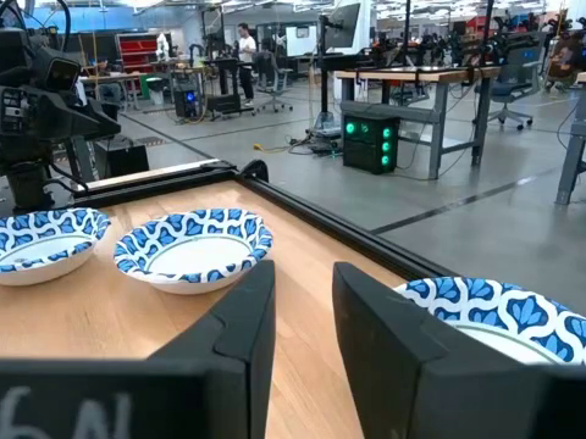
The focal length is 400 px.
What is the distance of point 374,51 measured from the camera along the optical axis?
3.845m

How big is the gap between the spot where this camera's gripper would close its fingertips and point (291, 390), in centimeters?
21.9

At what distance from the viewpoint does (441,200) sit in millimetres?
3191

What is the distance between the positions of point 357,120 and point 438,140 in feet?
2.531

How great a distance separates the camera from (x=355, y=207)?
3.130 m

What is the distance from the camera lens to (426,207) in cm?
306.9

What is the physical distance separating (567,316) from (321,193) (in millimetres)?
3179

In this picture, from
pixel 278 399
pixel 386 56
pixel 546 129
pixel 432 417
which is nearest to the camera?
pixel 432 417

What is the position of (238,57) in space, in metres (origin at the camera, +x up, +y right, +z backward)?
(2.287, -0.775, -5.580)

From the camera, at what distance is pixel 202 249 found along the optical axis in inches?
20.14

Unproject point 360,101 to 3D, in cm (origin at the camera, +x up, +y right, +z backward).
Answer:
(115.5, 65.6, -396.6)

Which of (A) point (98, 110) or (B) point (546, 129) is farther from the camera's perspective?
(B) point (546, 129)

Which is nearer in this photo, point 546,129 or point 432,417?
point 432,417

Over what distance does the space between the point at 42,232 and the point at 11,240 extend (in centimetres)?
3.9

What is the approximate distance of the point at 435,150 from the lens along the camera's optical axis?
3.599m

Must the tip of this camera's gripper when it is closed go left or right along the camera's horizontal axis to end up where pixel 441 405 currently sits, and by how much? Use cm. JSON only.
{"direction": "right", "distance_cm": 1.8}

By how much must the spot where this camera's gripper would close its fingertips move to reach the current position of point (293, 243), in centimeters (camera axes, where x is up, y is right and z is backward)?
(-1.3, -0.2, -42.7)

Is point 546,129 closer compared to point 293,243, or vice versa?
point 293,243

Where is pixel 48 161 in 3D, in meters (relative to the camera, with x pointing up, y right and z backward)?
(0.096, -0.404, -0.625)

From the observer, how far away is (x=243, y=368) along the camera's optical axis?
0.178ft

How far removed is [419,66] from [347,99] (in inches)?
31.45

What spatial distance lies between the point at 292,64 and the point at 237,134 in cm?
137.9

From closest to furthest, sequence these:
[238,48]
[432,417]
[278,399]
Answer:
[432,417] → [278,399] → [238,48]

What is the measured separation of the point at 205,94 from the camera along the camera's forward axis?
5.827m

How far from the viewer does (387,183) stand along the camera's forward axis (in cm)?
362.5

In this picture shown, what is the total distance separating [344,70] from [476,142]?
1.452 m

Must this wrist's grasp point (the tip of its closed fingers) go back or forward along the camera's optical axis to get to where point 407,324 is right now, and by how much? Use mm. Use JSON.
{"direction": "back", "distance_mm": 37}
